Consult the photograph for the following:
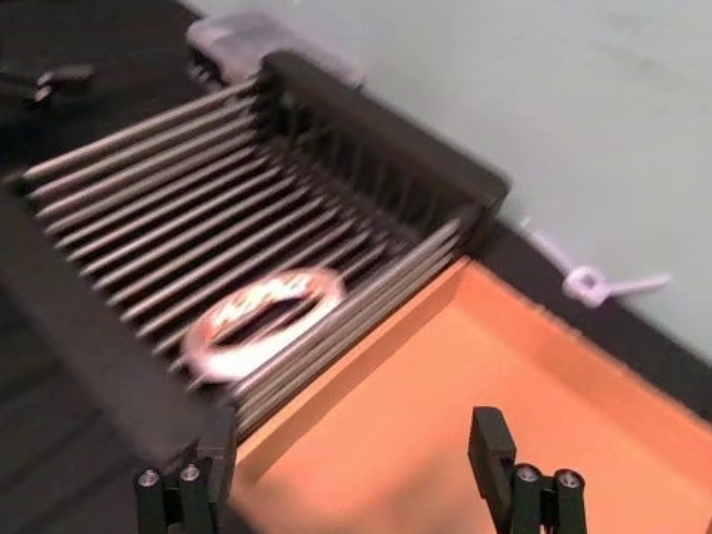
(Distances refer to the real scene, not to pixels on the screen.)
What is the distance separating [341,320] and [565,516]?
164mm

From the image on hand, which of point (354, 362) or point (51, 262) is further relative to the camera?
point (354, 362)

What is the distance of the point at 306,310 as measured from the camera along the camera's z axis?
0.380m

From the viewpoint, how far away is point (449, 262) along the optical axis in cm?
38.3

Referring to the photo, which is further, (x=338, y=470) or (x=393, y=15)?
(x=393, y=15)

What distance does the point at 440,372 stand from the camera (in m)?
0.371

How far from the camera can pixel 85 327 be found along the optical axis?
25.7 cm

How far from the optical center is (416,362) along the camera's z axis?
14.72 inches

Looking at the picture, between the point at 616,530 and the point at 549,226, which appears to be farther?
the point at 549,226

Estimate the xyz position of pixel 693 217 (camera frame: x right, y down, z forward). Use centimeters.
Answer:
(21.1, -3.1, 37.2)

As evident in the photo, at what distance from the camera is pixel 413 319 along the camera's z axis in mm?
366

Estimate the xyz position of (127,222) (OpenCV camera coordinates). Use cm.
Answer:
(-16.5, -3.2, 41.5)

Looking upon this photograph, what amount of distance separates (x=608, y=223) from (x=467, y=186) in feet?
0.404

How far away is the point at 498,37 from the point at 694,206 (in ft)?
0.565

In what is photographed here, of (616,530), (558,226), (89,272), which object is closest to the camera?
(616,530)

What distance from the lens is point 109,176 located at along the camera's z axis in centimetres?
39.1

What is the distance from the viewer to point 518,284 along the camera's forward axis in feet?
1.422

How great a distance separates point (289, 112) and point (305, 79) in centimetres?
5.4

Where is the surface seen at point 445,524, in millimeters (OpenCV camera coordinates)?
(46, 133, 307)

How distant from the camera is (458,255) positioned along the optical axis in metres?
0.380

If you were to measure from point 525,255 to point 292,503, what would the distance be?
0.259 m

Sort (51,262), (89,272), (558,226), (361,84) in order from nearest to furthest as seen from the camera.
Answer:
(51,262) < (89,272) < (558,226) < (361,84)

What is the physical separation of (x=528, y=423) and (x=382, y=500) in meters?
0.103
